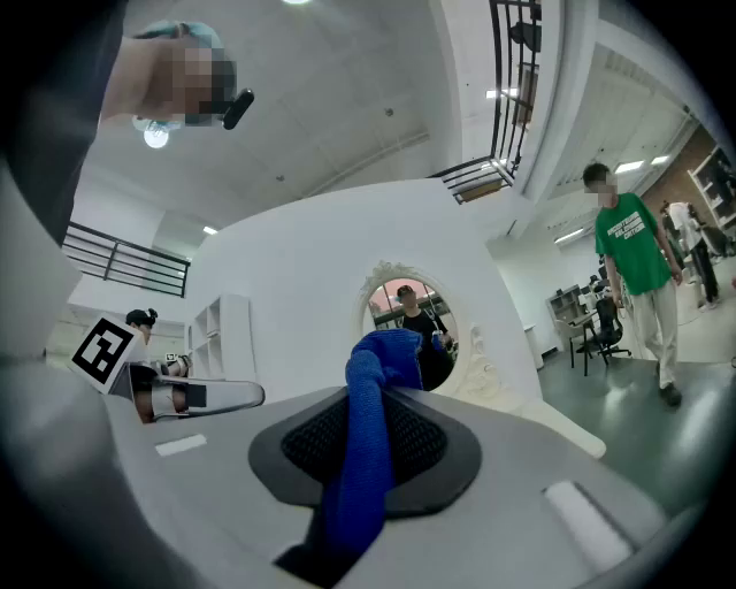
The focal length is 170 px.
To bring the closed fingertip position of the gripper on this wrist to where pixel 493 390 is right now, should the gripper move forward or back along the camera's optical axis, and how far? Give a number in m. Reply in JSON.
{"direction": "forward", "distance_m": 0.479}

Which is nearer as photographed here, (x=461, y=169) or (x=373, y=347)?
(x=373, y=347)

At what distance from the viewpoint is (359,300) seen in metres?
0.91

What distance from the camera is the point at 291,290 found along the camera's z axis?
1186mm

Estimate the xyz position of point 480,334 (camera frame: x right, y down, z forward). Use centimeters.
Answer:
(48.7, 15.7, 66.6)

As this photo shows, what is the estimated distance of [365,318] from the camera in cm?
94.6

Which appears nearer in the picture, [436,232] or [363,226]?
[436,232]

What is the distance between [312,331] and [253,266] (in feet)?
3.21

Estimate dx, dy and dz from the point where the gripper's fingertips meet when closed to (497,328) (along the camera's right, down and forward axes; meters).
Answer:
(0.576, 0.081, 0.546)

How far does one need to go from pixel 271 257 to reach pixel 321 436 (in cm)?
158.0

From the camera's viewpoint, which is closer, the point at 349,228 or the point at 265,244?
the point at 349,228

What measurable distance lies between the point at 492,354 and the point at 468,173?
133.96 inches

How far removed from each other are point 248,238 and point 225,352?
122.6 cm

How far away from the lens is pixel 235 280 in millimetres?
1557

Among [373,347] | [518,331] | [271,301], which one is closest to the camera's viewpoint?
[373,347]

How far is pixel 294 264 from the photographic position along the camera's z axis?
122.5 centimetres

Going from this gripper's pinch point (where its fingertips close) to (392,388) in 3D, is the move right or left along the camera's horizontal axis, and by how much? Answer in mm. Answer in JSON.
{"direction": "right", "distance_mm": 23}

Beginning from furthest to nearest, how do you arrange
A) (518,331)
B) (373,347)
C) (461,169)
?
1. (461,169)
2. (518,331)
3. (373,347)

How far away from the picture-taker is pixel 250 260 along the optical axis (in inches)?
59.61

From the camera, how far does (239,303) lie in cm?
128.9

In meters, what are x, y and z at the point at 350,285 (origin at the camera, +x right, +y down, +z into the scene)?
(-0.096, -0.067, 0.980)

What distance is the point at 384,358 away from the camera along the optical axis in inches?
4.39

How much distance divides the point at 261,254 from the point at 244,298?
16.92 inches

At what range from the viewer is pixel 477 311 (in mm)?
700

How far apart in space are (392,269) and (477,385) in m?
0.66

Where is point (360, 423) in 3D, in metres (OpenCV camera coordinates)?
(-0.003, 0.067, 0.081)

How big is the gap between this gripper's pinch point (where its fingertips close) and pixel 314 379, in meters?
1.03
